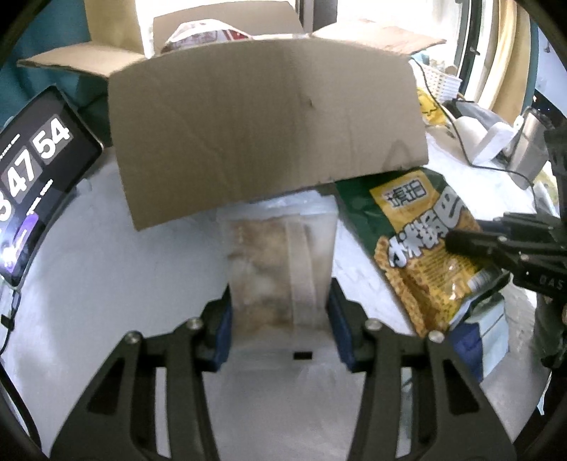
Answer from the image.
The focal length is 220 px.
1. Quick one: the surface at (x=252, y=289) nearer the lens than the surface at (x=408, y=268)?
Yes
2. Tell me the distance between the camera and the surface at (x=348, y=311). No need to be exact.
About 9 cm
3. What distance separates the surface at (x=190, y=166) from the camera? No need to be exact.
About 13 cm
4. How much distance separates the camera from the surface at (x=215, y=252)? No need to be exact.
About 16 cm
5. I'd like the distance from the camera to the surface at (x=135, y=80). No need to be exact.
About 8 cm
